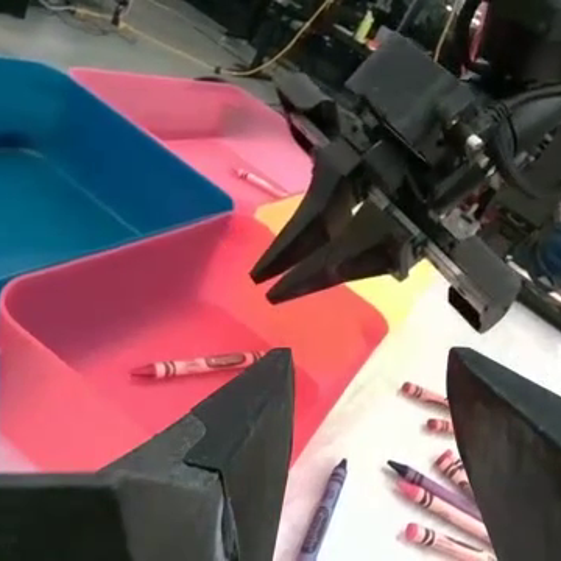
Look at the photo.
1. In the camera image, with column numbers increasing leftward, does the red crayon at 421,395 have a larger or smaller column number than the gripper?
Smaller
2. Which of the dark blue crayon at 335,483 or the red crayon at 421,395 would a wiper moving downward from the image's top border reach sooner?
The red crayon
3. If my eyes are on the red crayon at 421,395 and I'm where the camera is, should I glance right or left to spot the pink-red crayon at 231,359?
Left
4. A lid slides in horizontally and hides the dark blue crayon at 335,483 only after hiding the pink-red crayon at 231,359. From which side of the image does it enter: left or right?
Left
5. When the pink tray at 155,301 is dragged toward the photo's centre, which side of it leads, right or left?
Right
